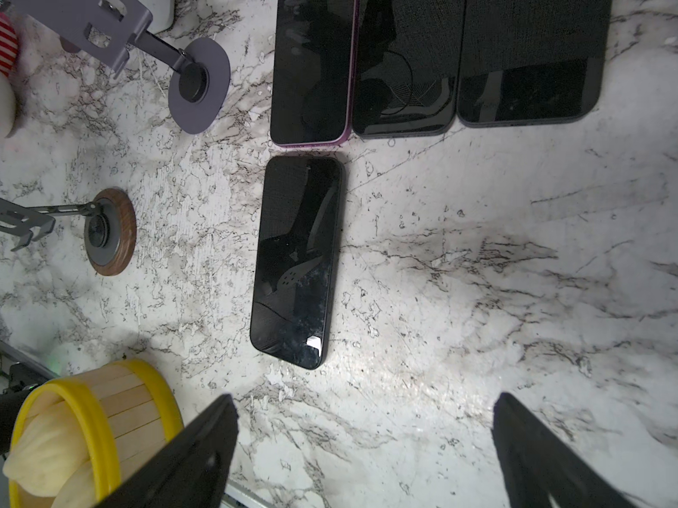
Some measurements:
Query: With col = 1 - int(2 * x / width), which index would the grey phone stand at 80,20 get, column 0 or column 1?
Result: column 1
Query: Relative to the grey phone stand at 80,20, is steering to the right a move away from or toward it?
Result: away from
